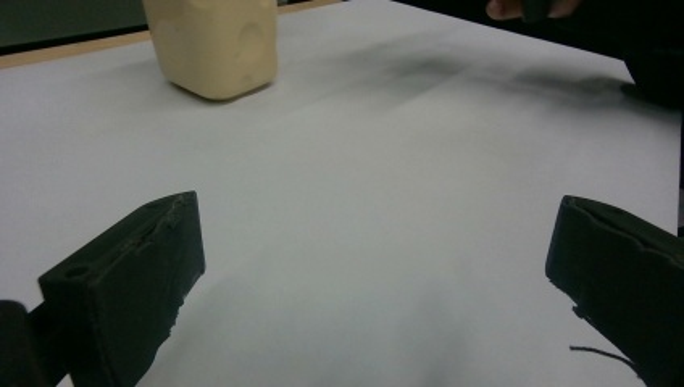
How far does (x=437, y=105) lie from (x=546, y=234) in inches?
6.44

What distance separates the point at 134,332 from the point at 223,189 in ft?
0.52

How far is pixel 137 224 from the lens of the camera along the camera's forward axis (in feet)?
0.23

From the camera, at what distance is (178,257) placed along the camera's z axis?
77mm

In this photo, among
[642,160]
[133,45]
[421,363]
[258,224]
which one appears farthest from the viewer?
[133,45]

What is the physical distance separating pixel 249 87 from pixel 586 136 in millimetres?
299

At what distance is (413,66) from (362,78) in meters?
0.07

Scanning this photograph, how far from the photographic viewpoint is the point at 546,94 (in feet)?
1.21

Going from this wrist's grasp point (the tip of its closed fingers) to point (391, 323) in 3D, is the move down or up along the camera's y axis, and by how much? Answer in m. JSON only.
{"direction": "down", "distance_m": 0.051}

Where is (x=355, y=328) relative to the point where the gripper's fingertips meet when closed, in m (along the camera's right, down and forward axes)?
(-0.004, 0.052, 0.040)

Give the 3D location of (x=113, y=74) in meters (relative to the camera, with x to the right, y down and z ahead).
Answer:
(-0.211, -0.110, 0.320)

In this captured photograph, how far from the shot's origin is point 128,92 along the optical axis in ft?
0.98

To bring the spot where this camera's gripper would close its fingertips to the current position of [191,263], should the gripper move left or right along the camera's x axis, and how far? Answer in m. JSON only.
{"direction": "left", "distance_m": 0.046}

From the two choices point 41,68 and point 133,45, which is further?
point 133,45

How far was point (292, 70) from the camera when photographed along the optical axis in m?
0.36

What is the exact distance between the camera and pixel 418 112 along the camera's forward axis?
0.31 metres

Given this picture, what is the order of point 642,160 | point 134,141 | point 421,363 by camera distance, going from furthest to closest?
point 642,160 > point 134,141 > point 421,363

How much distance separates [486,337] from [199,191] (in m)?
0.17

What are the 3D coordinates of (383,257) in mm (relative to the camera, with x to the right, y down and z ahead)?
(22, 33, 185)

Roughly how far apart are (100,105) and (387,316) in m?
0.28

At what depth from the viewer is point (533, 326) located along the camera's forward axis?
16.1 centimetres

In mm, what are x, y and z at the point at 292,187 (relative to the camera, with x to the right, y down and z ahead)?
(-31, -4, 221)

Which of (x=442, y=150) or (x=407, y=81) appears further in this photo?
(x=407, y=81)

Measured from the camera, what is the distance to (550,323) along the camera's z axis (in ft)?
0.54

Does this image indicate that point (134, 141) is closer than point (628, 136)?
Yes

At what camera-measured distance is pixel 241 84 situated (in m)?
0.29

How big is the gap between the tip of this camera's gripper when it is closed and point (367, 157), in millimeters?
144
